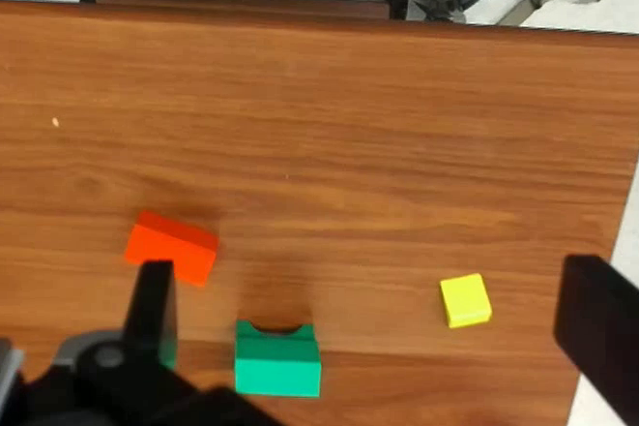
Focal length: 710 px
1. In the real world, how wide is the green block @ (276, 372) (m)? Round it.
0.06 metres
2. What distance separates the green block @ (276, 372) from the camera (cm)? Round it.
49 centimetres
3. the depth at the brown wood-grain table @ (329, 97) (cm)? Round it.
48 centimetres
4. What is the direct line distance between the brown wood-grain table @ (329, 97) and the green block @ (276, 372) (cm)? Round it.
19 centimetres
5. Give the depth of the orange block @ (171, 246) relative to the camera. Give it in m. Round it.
0.50 metres
